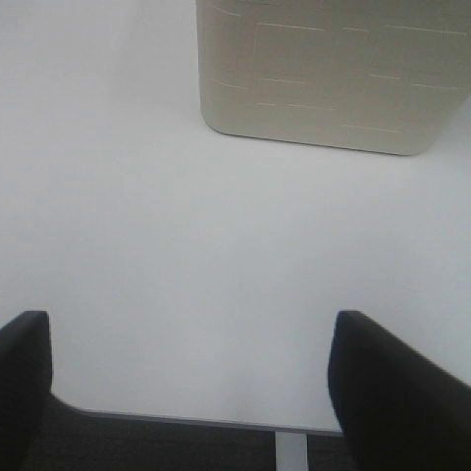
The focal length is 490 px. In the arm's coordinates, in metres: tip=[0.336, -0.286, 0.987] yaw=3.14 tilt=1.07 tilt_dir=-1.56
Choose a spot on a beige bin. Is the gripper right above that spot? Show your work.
Beige bin: at (338, 69)
Going straight down, the gripper lands: below the image
Gap right in the image ≈ 0.112 m
Gap up in the image ≈ 0.260 m
Image right, in the arm's axes = (cos(yaw), sin(yaw)) = (cos(3.14), sin(3.14)) = (-1.000, 0.002)
Image up, in the arm's axes = (-sin(yaw), cos(yaw)) = (-0.002, -1.000)
Move = gap right × image right + gap up × image up = 0.112 × (-1.000, 0.002) + 0.260 × (-0.002, -1.000) = (-0.113, -0.260) m
New position = tip + move = (0.336, -0.286) + (-0.113, -0.260) = (0.223, -0.546) m
Length of the move = √((-0.113)² + (-0.260)²) = 0.283 m
Lined up (within 0.02 m)? 0.283 ≥ 0.02, so no
